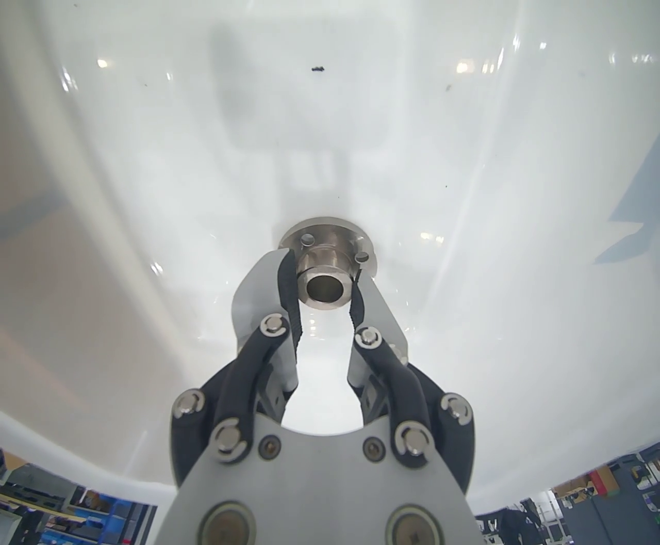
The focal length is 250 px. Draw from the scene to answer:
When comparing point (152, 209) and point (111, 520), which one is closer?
point (152, 209)

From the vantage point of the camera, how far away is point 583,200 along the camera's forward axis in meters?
0.11

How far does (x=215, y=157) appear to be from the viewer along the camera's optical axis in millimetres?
105

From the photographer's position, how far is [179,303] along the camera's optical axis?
0.16 m

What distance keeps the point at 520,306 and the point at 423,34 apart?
15.6 centimetres

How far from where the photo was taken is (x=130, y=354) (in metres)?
0.14

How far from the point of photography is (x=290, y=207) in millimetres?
120

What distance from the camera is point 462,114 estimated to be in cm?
9.5

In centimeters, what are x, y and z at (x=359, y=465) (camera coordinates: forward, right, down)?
(5.6, 0.9, 4.4)

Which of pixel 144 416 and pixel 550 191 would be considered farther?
pixel 144 416

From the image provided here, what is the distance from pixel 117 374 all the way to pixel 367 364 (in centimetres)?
14.1

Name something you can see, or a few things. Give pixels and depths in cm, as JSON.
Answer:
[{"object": "metal flanged bushing", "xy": [330, 234], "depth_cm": 12.3}]

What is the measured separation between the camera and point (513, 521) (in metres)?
2.68

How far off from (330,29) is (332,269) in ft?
0.30

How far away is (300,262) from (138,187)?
85 mm

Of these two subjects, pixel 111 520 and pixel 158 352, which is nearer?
pixel 158 352

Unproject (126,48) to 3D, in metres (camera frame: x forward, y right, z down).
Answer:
(0.081, -0.072, -0.083)

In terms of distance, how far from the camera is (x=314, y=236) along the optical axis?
123mm
